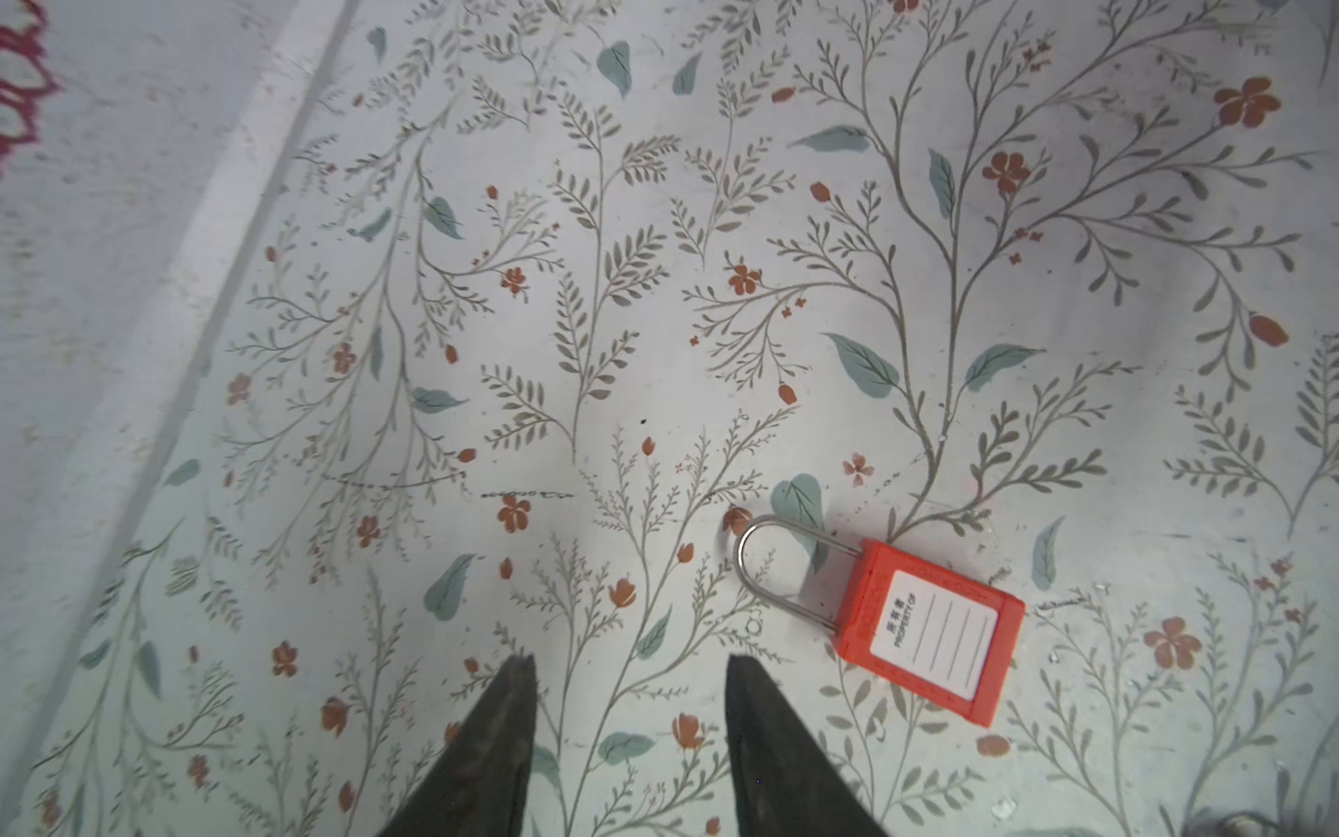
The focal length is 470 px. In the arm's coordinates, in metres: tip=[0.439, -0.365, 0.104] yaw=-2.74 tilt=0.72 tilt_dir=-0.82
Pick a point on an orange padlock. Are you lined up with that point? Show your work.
Orange padlock: pixel (927, 629)
Spot straight below the gripper: (696, 599)
Error right in the image ~ 0.077 m
Error up in the image ~ -0.003 m
Image right, in the arm's axes = (cos(yaw), sin(yaw)) = (cos(-2.74), sin(-2.74)) = (-0.920, -0.391)
Image up, in the arm's axes = (-sin(yaw), cos(yaw)) = (0.391, -0.920)
Move = error right * image right + error up * image up = 0.077 * (-0.920, -0.391) + (-0.003) * (0.391, -0.920) = (-0.072, -0.027) m
Target = tip + move = (0.439, -0.365) + (-0.072, -0.027) = (0.367, -0.392) m
Distance to move = sqrt((-0.072)**2 + (-0.027)**2) = 0.077 m
Lined up (within 0.02 m)? 0.077 >= 0.02, so no
